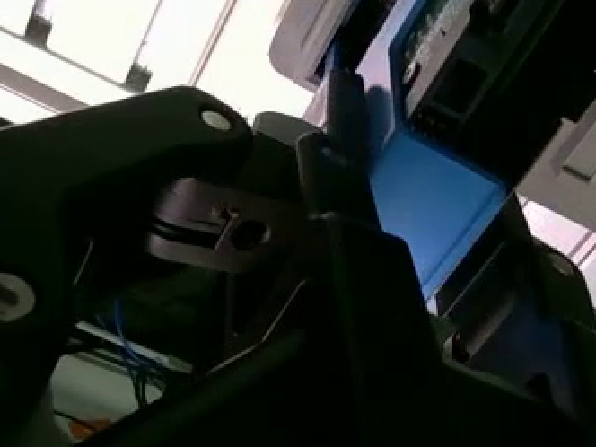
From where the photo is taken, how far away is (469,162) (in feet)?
0.37

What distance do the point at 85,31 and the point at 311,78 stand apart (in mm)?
87

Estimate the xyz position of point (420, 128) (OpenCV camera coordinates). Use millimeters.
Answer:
(20, -15, 112)

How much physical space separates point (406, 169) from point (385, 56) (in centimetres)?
3.3

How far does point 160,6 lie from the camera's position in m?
0.26

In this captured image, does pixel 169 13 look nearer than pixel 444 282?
No

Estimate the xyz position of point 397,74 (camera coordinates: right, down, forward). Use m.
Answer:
(0.018, -0.027, 0.127)

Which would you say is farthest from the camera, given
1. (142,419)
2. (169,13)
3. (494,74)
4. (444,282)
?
(169,13)

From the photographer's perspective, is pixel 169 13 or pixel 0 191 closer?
pixel 0 191

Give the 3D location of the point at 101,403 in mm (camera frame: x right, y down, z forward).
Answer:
(-360, 330, 1356)

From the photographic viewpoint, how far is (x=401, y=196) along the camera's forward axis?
117 millimetres

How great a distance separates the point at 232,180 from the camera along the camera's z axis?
0.11 m

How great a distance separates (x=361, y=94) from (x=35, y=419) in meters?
0.09

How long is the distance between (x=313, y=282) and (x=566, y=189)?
21.7 cm

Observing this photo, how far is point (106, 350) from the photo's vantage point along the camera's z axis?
129.4cm

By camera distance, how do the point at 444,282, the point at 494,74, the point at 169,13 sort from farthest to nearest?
1. the point at 169,13
2. the point at 444,282
3. the point at 494,74

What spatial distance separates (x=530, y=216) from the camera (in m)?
0.29

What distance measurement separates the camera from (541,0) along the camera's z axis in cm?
9.9

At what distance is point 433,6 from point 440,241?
0.04 metres

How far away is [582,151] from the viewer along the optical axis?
0.857ft

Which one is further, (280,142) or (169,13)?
(169,13)

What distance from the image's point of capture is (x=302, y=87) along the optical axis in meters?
0.26
